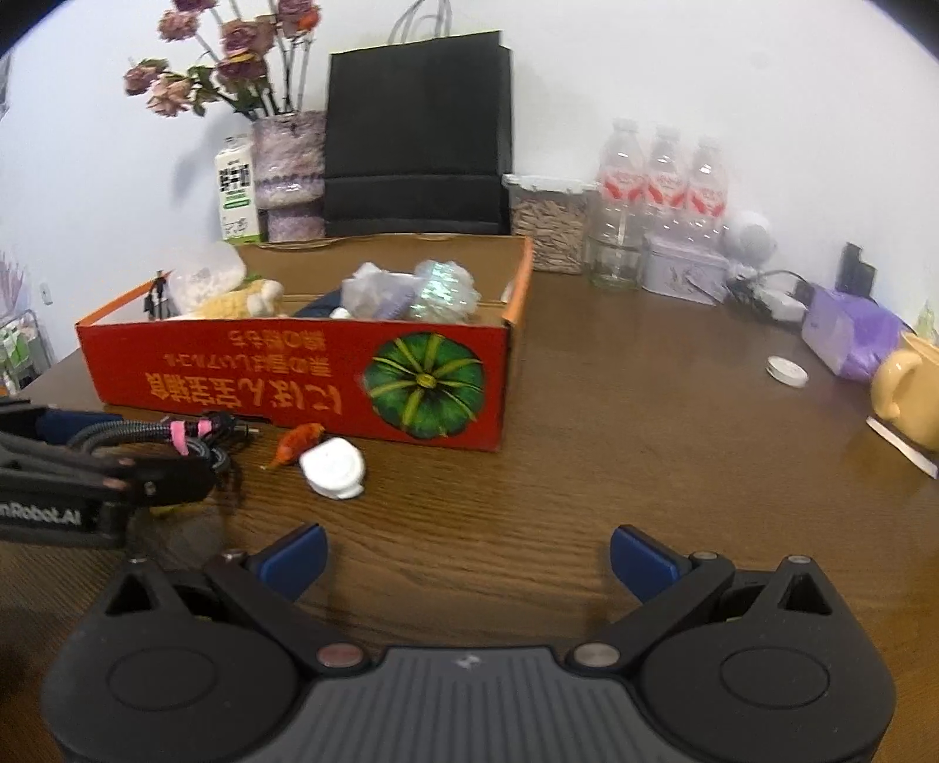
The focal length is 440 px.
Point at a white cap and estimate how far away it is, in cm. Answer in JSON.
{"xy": [332, 466], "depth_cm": 19.9}
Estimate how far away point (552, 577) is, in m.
0.165
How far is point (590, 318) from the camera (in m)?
0.402
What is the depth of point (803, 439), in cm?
24.3
